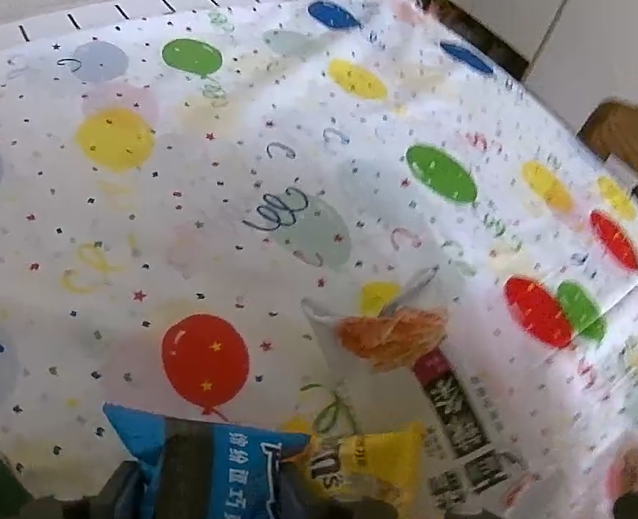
(1) depth from camera for the surface at 603,190
A: 211.2 cm
B: 39.3 cm
C: 68.9 cm
D: 120.6 cm
Solution: B: 39.3 cm
(2) What's the range from the camera to the surface at 625,18?
A: 524.4 cm
B: 278.9 cm
C: 148.3 cm
Solution: C: 148.3 cm
(3) How far back from the lens is the surface at 448,117?
A: 37.8 cm
B: 73.8 cm
C: 9.9 cm
D: 19.3 cm
Solution: A: 37.8 cm
